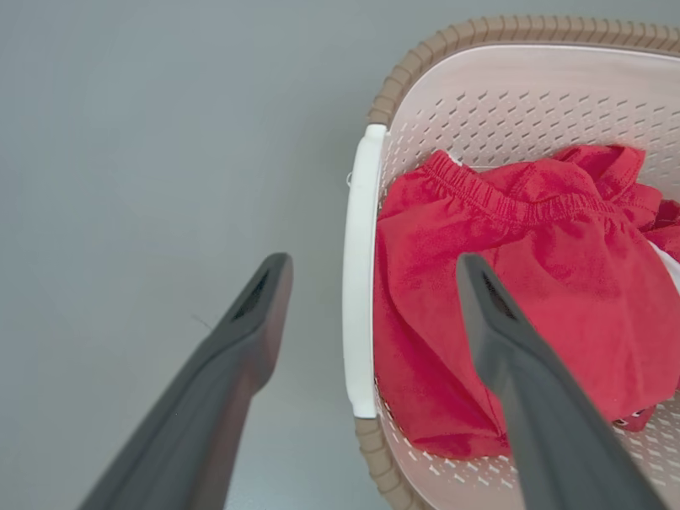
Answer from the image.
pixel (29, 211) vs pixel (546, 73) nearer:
Pixel (546, 73).
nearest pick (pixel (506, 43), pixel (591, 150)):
Pixel (506, 43).
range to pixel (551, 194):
232 millimeters.
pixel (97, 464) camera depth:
249 millimeters.
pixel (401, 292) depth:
214 millimeters.
